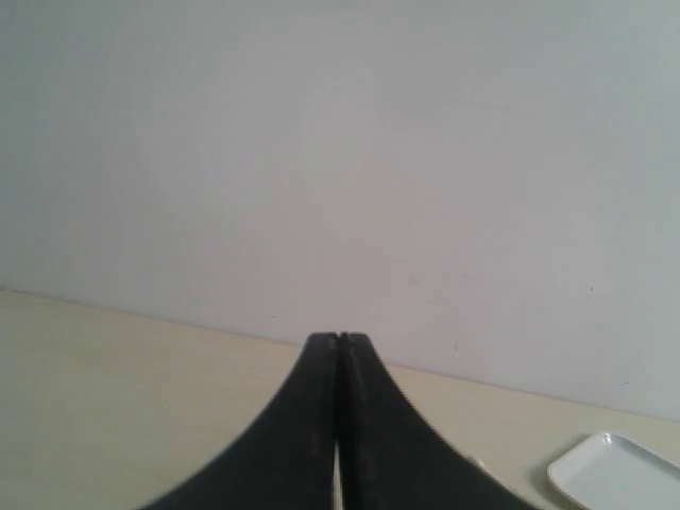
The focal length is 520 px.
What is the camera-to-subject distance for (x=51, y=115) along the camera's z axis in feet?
2.046

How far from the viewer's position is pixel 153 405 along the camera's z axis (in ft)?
1.685

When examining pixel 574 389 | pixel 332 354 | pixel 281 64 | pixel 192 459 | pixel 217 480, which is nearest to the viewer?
pixel 217 480

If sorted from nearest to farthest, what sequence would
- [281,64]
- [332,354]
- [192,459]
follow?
[332,354]
[192,459]
[281,64]

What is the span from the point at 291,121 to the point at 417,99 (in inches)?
6.00

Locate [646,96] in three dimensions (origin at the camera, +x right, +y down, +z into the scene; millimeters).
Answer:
(367, -161, 629)

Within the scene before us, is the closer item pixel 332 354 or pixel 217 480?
pixel 217 480

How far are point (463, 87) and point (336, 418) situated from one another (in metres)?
0.586

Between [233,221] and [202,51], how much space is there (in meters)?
0.203

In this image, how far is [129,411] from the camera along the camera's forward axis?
496 mm

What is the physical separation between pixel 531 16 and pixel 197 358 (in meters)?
0.556

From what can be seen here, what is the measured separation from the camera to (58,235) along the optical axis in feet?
2.174

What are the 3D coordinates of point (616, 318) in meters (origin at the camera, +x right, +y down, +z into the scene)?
(0.369, 0.115, 0.699)

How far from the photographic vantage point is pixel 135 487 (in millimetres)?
412

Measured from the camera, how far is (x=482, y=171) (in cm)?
65.0

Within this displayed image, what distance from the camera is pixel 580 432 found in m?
0.650

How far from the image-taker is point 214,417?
1.700ft

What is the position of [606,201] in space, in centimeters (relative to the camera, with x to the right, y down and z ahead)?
(33.5, -3.8, 66.0)

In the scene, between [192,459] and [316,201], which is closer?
[192,459]

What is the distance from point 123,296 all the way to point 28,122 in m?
0.239

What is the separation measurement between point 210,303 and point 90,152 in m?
0.237

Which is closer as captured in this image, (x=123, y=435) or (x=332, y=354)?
(x=332, y=354)

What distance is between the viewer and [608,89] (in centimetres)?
62.7
